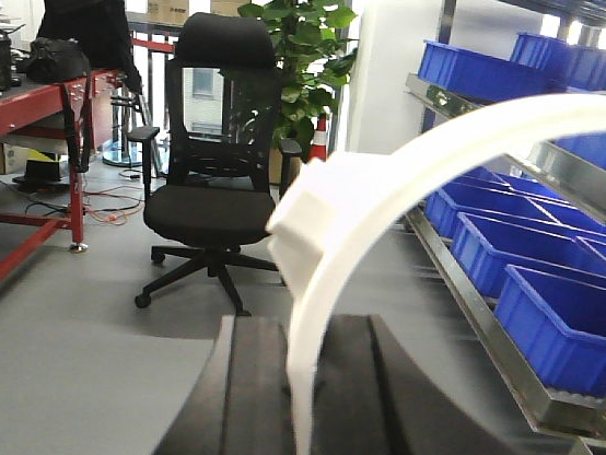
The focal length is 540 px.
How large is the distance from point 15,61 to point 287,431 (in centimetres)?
249.6

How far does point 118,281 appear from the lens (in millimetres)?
2208

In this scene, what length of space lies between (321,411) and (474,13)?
9.369 ft

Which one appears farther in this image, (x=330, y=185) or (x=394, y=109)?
(x=394, y=109)

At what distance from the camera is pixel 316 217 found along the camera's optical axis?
9.5 cm

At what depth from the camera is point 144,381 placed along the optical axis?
1693 millimetres

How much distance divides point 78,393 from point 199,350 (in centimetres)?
39.5

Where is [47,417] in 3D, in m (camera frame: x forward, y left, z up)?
(1.525, 0.708, -0.525)

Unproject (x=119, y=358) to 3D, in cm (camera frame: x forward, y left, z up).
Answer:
(178.2, 59.7, -42.5)

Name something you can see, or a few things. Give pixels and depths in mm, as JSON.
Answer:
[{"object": "PVC pipe", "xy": [409, 150], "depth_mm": 93}]

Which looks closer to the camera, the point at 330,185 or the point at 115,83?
the point at 330,185

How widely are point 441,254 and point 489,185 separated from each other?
58.6 centimetres

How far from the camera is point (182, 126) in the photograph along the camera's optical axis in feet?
7.193

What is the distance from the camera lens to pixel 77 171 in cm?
222.2

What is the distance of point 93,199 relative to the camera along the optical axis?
9.668ft

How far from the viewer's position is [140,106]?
112.29 inches

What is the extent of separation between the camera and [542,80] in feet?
6.993
